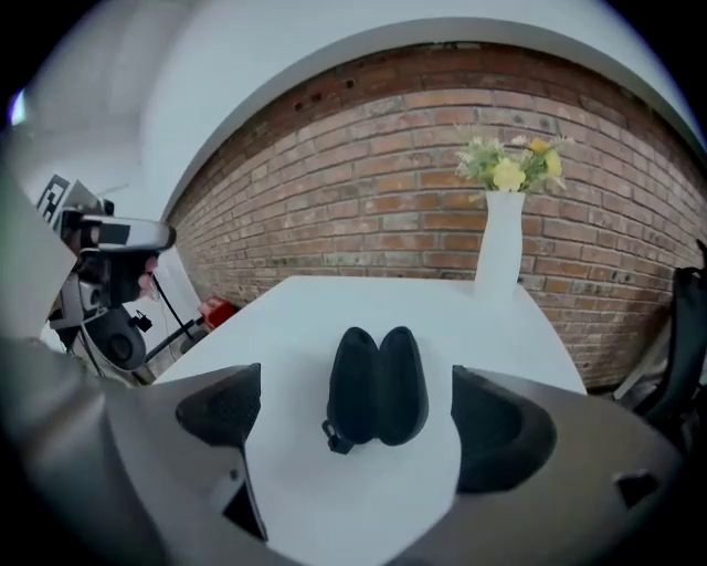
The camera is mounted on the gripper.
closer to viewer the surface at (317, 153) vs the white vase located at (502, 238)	the white vase located at (502, 238)
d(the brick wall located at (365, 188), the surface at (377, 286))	30.1 cm
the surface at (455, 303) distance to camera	34.5 cm
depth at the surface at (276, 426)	17.9 cm
